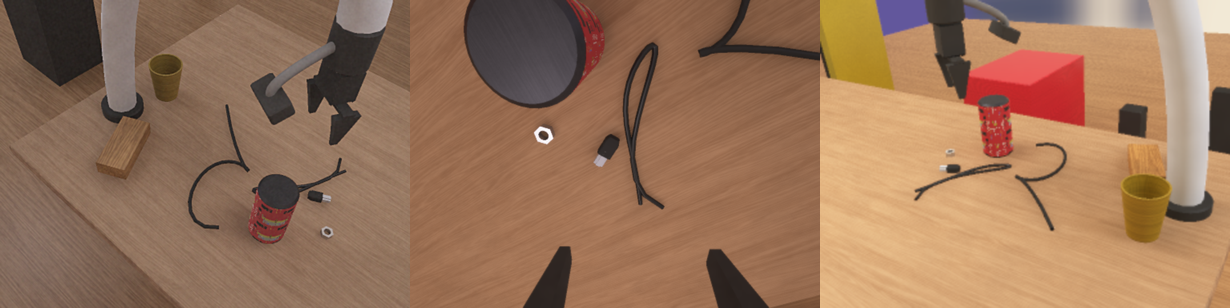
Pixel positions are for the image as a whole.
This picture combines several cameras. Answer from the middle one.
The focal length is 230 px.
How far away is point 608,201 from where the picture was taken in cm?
32.3

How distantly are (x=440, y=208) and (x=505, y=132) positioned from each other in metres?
0.174

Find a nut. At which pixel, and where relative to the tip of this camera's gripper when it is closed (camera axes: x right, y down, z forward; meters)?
(543, 138), offset (-0.097, -0.069, 0.159)

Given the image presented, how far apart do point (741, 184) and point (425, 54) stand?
0.390 m

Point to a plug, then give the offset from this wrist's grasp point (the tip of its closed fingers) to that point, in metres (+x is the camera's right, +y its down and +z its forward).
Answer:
(607, 149), offset (-0.021, -0.055, 0.153)

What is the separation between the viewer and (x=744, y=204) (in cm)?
31.5

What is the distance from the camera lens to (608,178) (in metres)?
0.306

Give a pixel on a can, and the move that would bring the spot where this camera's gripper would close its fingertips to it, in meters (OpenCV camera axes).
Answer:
(533, 47), offset (-0.055, -0.106, 0.005)

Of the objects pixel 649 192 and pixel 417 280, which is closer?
pixel 649 192

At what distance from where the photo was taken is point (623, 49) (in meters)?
0.233

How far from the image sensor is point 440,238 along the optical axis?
1.232 ft

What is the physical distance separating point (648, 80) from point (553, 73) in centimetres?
13.4

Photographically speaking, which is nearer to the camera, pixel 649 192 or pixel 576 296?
pixel 649 192

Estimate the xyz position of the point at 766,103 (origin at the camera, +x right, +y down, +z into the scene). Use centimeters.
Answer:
(16.2, -5.4, 25.0)

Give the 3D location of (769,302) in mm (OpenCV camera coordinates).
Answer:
(272, 260, 411)

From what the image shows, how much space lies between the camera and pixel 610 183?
309 mm

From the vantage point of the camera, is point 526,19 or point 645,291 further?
point 645,291

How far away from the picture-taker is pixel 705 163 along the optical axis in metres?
0.288

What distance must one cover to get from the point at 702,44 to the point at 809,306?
2052mm

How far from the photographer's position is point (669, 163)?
0.953ft
